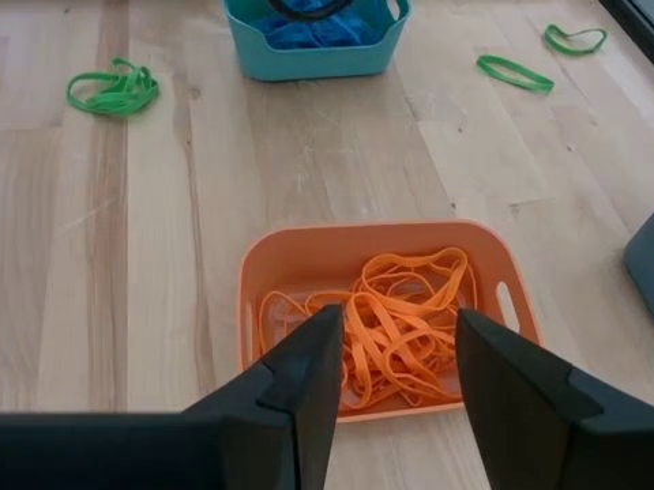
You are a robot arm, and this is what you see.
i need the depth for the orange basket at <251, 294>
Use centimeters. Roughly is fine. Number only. 24
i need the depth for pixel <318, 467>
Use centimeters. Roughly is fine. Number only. 7
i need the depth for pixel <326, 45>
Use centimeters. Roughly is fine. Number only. 38
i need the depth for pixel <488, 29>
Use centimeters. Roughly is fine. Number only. 47
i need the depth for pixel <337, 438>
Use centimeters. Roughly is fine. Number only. 25
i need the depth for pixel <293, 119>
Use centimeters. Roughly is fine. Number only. 37
